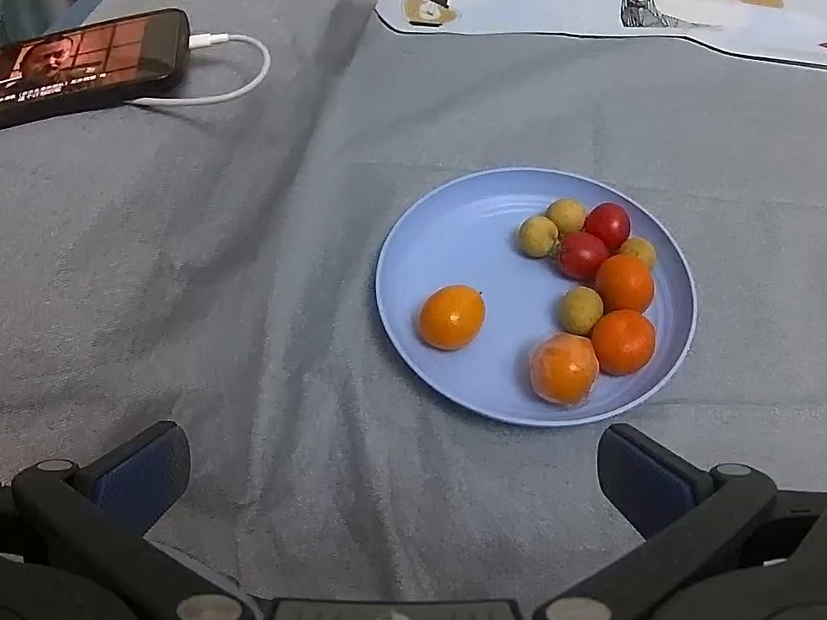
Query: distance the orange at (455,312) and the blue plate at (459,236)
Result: roughly 78mm
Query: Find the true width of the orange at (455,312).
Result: roughly 34mm
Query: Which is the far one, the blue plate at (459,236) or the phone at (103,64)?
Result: the blue plate
